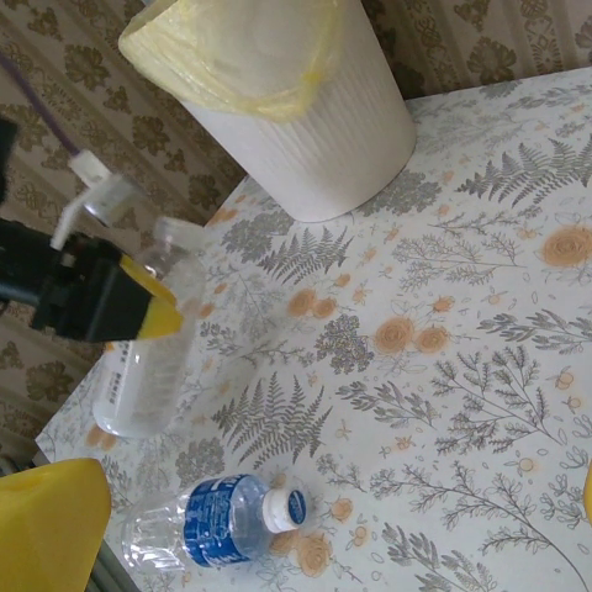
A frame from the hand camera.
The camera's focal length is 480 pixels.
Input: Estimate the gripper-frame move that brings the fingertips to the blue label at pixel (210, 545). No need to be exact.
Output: 10 cm left, 24 cm down, 17 cm forward
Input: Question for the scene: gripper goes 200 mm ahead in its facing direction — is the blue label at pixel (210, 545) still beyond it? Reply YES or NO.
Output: NO
